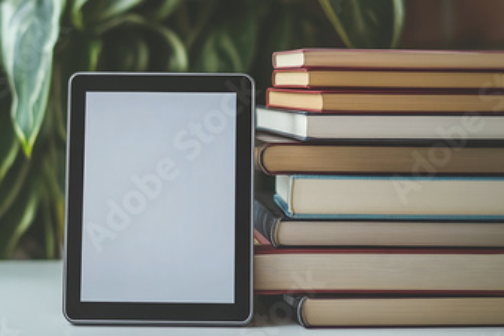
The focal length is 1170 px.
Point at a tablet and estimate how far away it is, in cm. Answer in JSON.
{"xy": [158, 198], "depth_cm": 92.4}
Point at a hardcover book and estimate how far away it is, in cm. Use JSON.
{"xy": [399, 125], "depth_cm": 92.1}
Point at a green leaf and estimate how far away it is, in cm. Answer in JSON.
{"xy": [30, 49], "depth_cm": 113.5}
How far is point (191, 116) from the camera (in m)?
0.92
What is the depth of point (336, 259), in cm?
91.5
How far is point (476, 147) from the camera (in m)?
0.93
